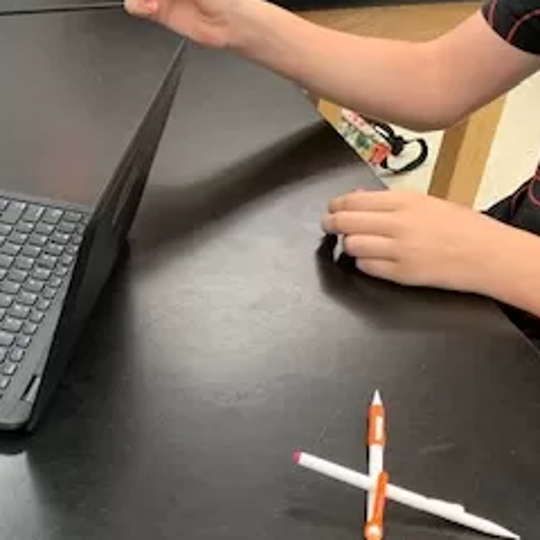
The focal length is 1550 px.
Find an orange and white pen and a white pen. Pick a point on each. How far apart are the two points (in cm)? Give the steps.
Orange and white pen: at (374, 453), depth ≈ 97.5 cm
White pen: at (406, 498), depth ≈ 94.1 cm
Offset across the image ≈ 2.6 cm
Depth offset = 97.5 − 94.1 = 3.4 cm
Straight-line distance = √(offset across the image² + depth offset²) = √(2.6² + 3.4²) = 4.3 cm
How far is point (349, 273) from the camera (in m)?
1.140
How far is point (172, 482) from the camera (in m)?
0.958
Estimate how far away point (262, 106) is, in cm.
134.0
